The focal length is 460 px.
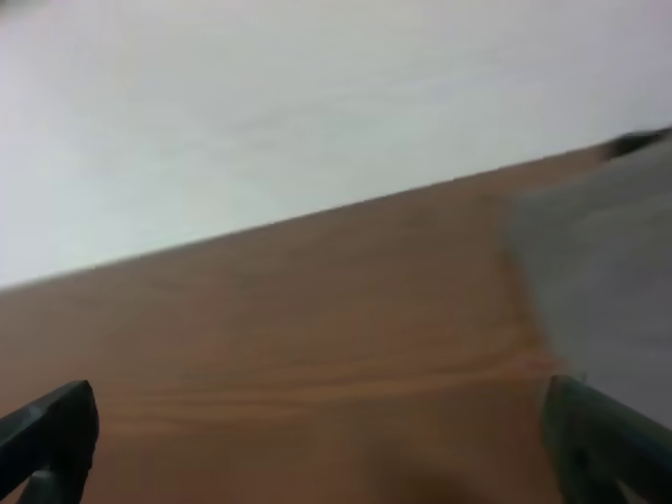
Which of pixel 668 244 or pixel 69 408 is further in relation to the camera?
pixel 668 244

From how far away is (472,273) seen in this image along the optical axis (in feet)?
1.378

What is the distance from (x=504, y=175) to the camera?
1.872 ft

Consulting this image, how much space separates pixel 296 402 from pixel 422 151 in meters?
0.368

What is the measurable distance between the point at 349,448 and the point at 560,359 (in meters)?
0.153

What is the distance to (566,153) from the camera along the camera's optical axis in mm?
578

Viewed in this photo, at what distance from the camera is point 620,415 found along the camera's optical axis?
8.0 cm

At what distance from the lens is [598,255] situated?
36.3 centimetres

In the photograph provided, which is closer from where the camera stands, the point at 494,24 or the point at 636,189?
the point at 636,189

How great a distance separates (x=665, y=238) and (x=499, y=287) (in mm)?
121

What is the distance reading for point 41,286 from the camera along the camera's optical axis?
68.8 cm

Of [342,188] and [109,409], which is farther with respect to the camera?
[342,188]

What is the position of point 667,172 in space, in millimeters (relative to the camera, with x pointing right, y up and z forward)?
(280, 67, 394)

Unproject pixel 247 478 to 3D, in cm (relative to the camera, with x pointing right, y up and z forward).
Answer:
(-5.9, -14.8, 29.5)

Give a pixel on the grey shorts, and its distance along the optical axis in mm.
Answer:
(662,259), 323 mm

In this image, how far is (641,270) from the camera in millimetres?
326

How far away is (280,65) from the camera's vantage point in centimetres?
53.7

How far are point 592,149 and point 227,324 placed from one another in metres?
0.482
